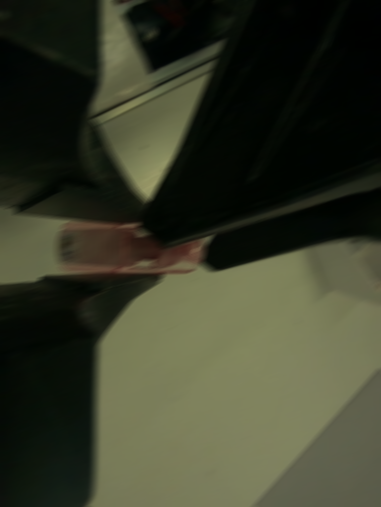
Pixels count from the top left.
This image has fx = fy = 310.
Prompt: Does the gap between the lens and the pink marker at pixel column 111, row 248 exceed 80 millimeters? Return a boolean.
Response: true

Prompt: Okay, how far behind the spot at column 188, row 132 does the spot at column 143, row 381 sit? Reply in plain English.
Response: It's 349 millimeters farther away.

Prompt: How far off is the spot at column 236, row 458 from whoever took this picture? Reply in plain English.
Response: Roughly 544 millimeters from the viewpoint.

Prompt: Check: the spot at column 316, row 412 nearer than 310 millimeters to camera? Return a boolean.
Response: false

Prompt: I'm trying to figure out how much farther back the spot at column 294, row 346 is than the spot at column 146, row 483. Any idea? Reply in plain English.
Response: Approximately 102 millimeters.

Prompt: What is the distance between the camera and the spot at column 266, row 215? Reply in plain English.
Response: Estimated at 94 millimeters.

